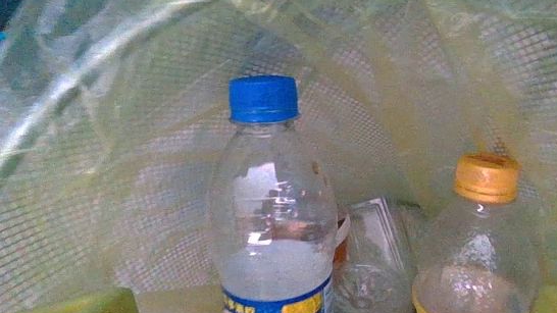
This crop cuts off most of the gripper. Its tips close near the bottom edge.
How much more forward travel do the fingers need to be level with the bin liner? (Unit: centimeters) That'd be 9.9 centimeters.
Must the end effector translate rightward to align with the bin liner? yes
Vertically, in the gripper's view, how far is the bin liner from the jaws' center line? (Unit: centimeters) Nudge it 4.3 centimeters up.
